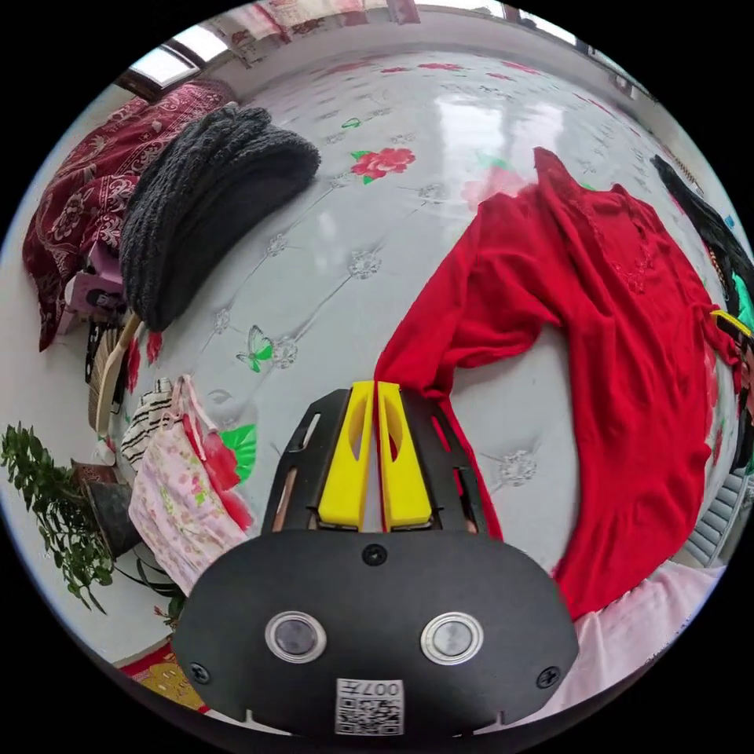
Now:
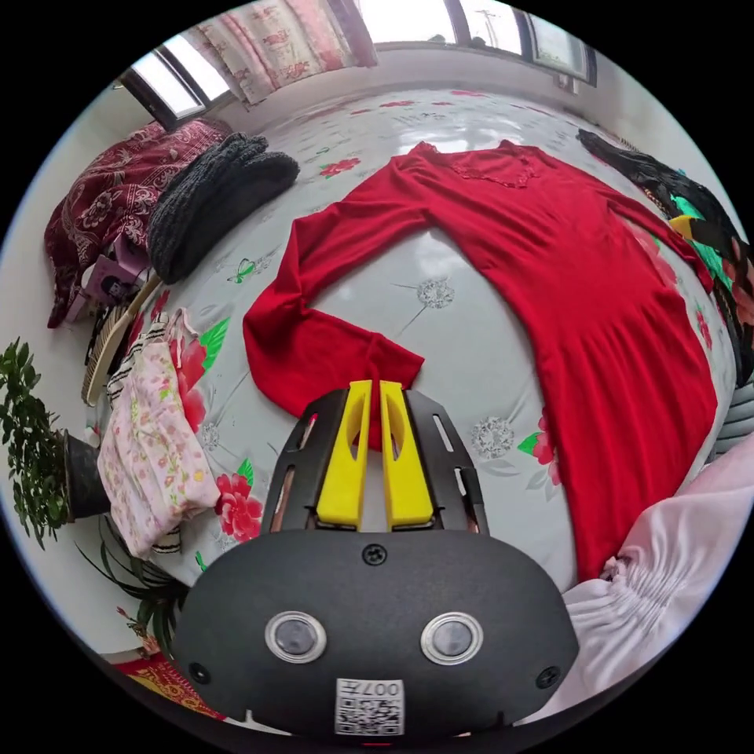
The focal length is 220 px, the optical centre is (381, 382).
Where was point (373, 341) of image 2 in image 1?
hidden
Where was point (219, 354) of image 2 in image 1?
[255, 470]
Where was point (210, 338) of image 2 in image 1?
[237, 444]
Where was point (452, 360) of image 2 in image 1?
[507, 532]
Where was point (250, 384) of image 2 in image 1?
hidden
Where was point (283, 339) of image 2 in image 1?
hidden
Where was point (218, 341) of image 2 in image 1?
[249, 452]
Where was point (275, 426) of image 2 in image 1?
hidden
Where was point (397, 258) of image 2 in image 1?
[484, 410]
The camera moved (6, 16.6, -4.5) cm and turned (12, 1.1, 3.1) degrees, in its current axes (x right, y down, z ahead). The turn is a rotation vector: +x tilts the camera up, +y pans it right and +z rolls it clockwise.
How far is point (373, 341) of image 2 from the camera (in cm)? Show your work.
Match in image 1: hidden, so can't triangulate
Estimated depth ≈ 17.5 cm
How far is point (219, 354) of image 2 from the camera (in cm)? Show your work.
Match in image 1: (255, 470)
Lens distortion: too large to triangulate
Estimated depth ≈ 21.1 cm
